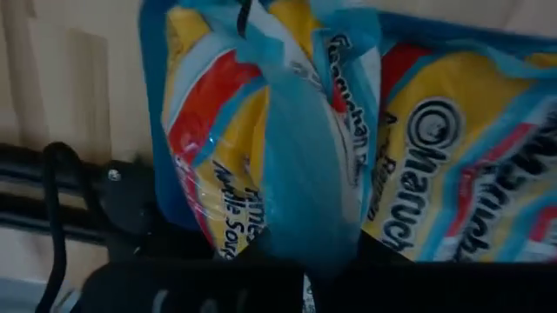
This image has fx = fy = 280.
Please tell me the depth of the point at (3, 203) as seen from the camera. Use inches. 9.0 in
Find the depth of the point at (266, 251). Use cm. 6.2 cm
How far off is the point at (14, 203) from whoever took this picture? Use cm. 23.1 cm
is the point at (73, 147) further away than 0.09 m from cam yes
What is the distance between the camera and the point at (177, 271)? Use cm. 3.4 cm
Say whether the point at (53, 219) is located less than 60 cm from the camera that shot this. yes
